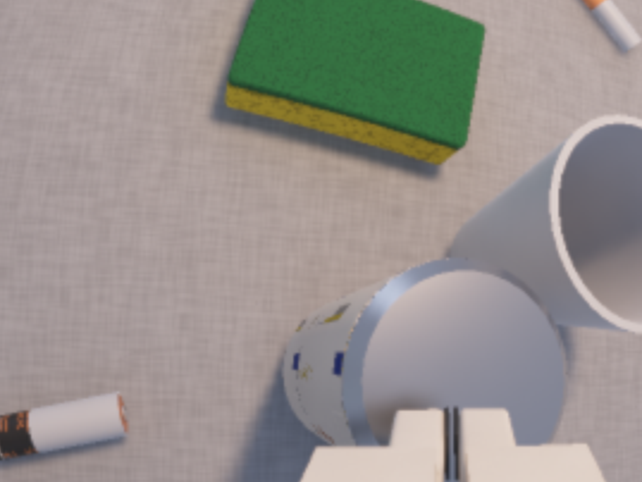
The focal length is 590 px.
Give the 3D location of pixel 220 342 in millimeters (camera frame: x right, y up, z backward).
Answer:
(-44, -43, -253)

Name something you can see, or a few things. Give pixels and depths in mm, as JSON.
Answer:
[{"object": "cup", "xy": [607, 227], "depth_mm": 243}, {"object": "sponge", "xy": [356, 63], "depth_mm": 258}, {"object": "battery", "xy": [53, 428], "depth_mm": 216}, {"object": "can", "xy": [428, 356], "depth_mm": 143}]

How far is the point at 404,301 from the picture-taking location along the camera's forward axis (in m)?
0.145

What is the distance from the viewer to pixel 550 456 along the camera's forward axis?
8.7cm

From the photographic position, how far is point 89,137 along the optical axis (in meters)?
0.259

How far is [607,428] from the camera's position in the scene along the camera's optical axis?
0.924 ft

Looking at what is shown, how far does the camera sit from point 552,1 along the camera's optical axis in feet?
1.072

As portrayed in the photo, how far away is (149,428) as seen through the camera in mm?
240

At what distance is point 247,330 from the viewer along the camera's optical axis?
0.841 ft

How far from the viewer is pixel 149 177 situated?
26.1 centimetres
